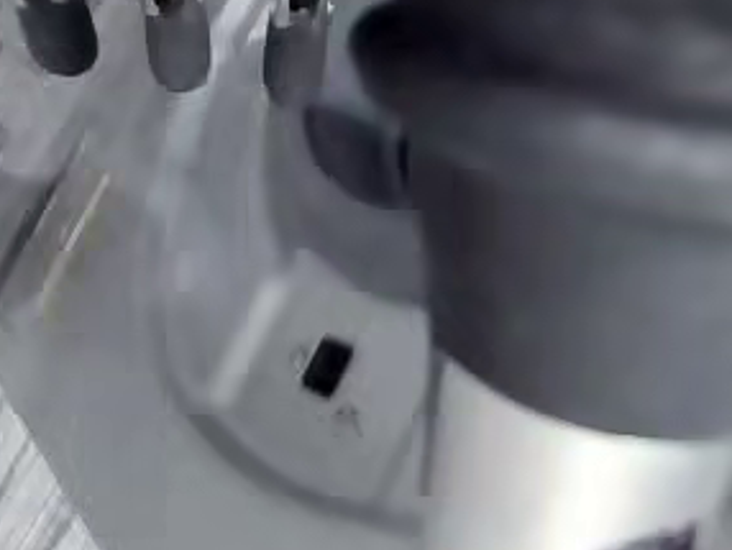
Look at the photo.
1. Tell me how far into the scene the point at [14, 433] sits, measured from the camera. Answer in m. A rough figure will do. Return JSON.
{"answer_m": 0.58}
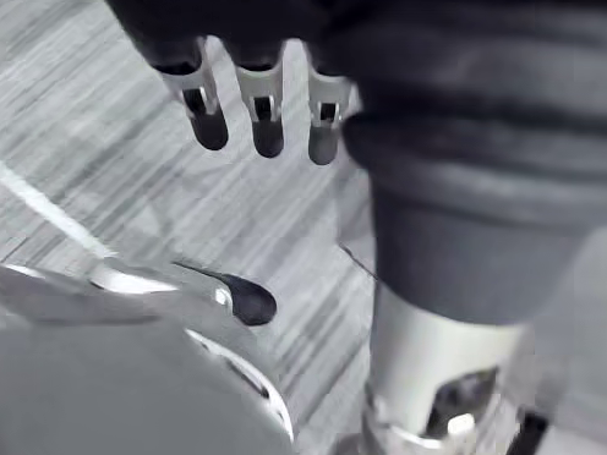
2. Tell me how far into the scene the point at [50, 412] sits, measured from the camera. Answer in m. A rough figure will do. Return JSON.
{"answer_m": 0.11}
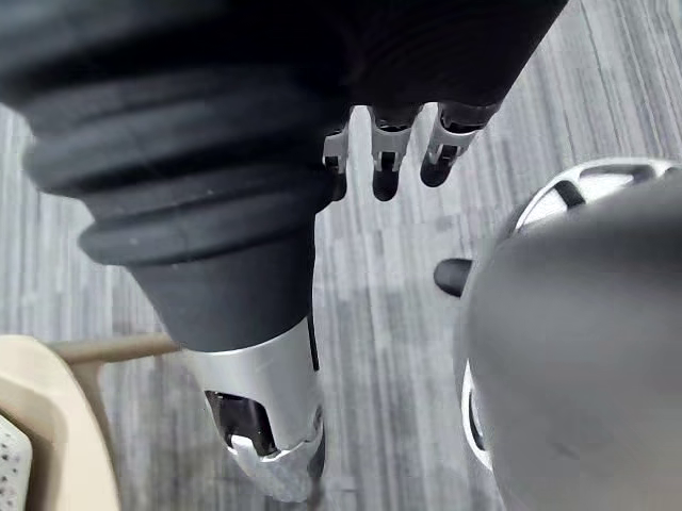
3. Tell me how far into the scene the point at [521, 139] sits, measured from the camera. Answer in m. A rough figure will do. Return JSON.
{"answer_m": 0.56}
